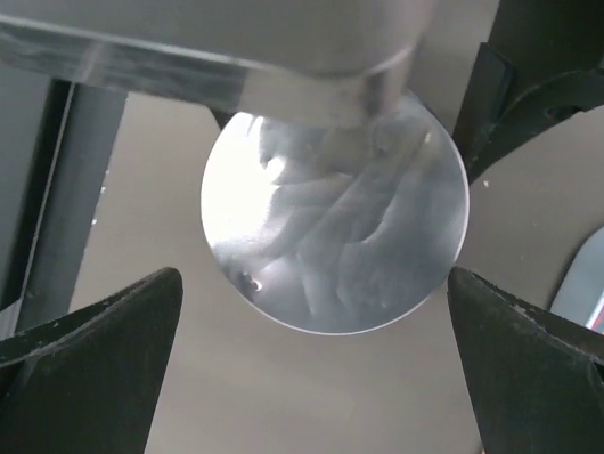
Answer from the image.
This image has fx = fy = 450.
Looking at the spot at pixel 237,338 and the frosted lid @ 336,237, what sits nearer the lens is the frosted lid @ 336,237.
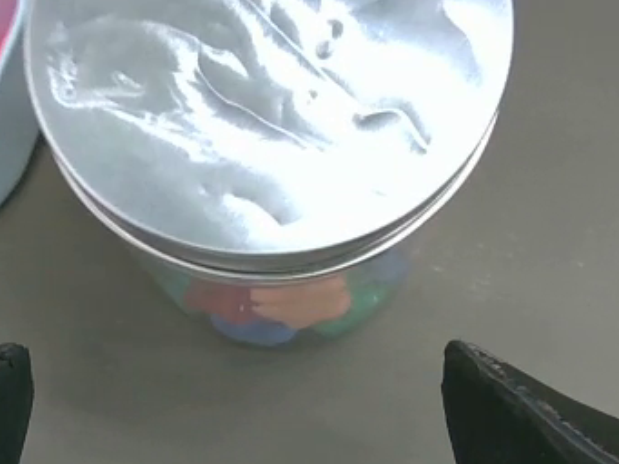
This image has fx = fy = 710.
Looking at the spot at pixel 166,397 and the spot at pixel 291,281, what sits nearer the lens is the spot at pixel 291,281.
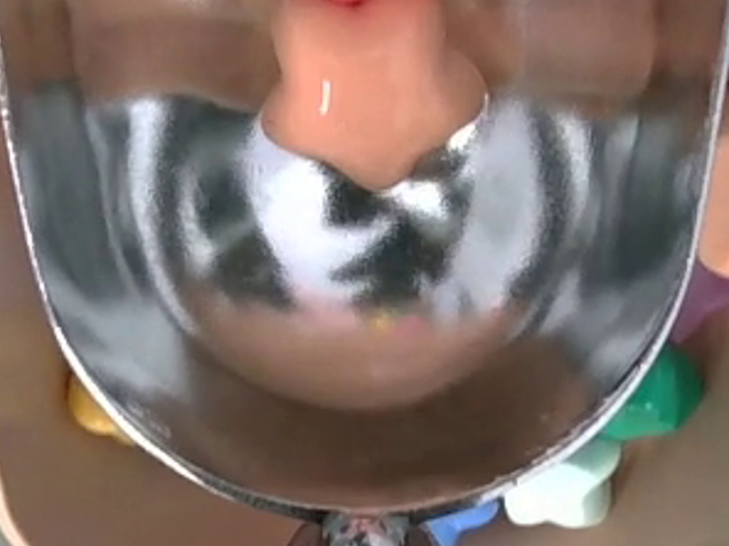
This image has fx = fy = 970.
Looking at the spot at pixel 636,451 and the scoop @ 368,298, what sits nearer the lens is the scoop @ 368,298.
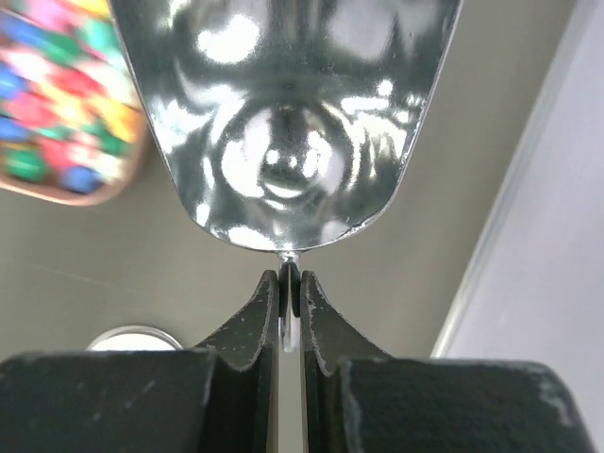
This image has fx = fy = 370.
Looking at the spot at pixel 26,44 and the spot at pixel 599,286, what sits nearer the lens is the spot at pixel 26,44.
